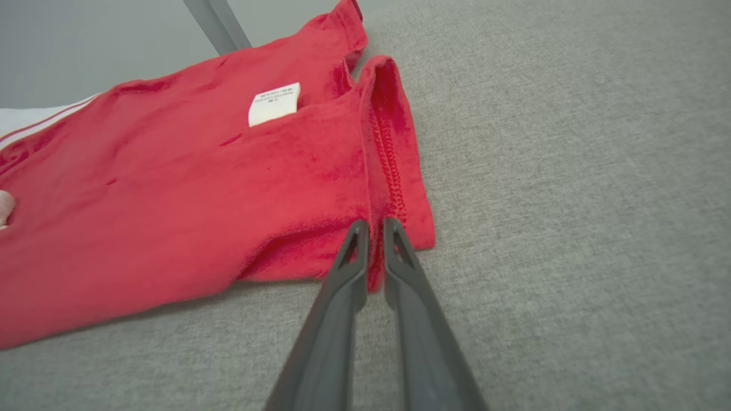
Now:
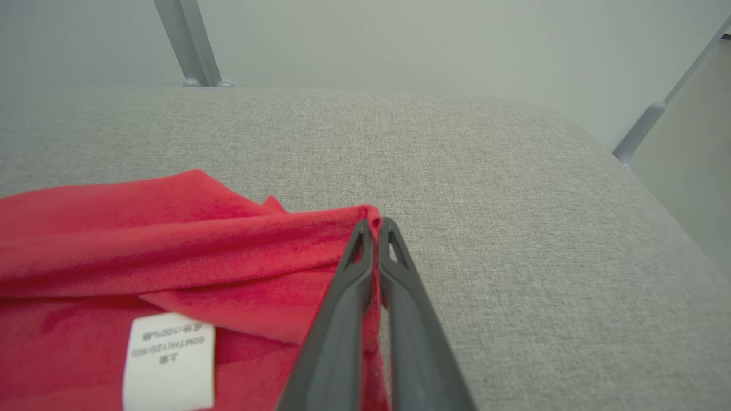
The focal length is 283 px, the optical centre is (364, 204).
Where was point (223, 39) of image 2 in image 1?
[251, 18]
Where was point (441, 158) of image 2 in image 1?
[491, 20]
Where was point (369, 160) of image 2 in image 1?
[421, 40]
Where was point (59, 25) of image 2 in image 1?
[116, 54]
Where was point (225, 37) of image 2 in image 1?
[252, 16]
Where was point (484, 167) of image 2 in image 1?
[537, 14]
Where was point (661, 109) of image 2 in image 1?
out of view
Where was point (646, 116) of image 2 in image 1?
out of view
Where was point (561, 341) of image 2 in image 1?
[653, 115]
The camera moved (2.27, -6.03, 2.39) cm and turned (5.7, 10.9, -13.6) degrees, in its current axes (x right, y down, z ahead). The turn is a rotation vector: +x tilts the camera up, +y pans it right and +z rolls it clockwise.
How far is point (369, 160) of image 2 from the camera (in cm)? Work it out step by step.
Same point in image 1: (421, 40)
Lens distortion: small
Without the rotation = (421, 40) rotated by (-5.7, -10.9, 13.6) degrees = (396, 90)
Shift in y = 90 - 160 = -70 px
Pixels from centre = 90 - 204 = -114 px
Depth = (focal length · move down - pixels from centre · move ahead) / shift = (283 · (-6.03) - (-114) · 2.39) / (-70) = (-1706.49 - (-272.46)) / (-70) = -1434.03 / (-70) = 20.5 cm
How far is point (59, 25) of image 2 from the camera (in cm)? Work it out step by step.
Same point in image 1: (116, 54)
Lens distortion: too large to triangulate
Depth by eye ≈ 47.5 cm
